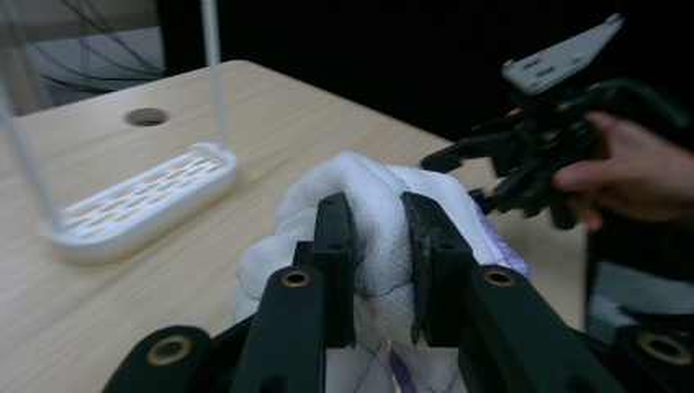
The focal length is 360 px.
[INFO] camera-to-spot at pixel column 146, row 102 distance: 469 millimeters
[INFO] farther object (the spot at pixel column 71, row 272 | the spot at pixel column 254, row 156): the spot at pixel column 254, row 156
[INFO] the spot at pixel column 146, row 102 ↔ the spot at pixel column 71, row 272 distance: 284 millimeters
